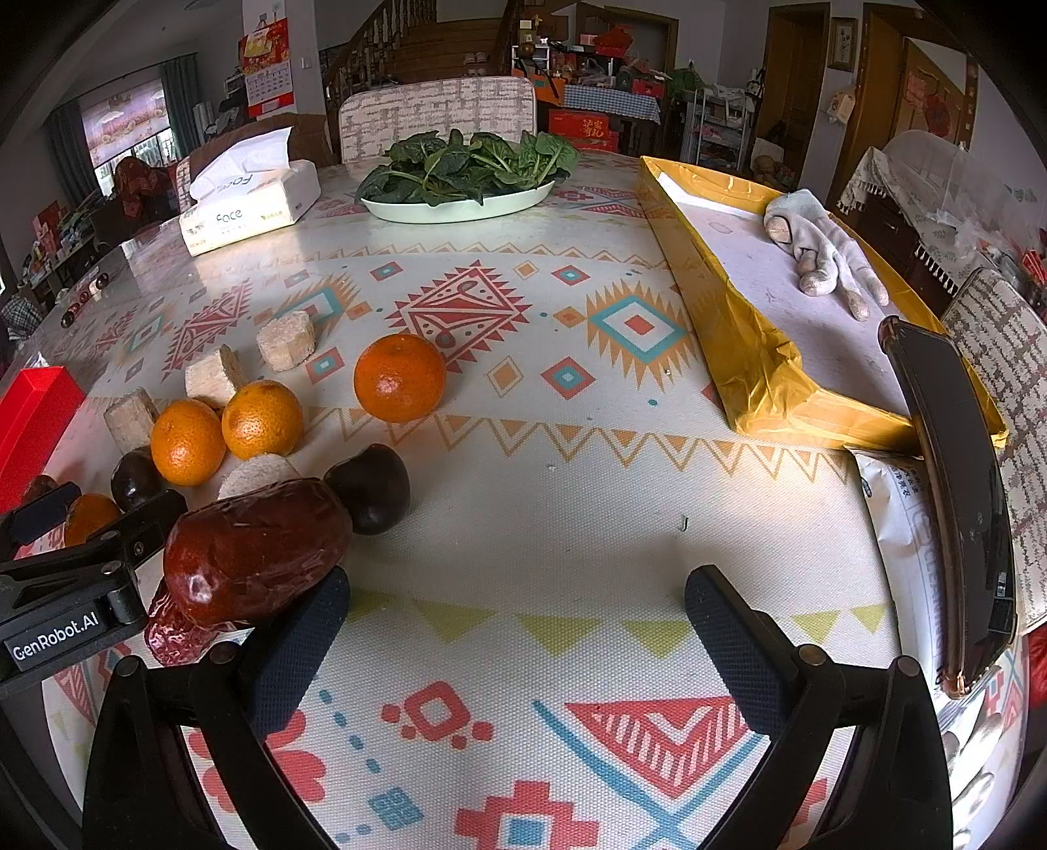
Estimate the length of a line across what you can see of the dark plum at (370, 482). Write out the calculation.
Real size ≈ 2.4 cm
Endpoints: (354, 455), (395, 525)
Size in pixels = √((395 - 354)² + (525 - 455)²) = 81 px
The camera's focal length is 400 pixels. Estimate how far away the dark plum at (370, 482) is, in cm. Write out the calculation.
Depth = focal length × real size / size in pixels = 400 × 2.4 / 81 = 11.9 cm
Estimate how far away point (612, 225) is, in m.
0.272
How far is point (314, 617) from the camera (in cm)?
8.3
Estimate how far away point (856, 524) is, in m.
0.122
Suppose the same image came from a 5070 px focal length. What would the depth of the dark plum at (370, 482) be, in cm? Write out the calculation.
Depth = focal length × real size / size in pixels = 5070 × 2.4 / 81 = 150.2 cm
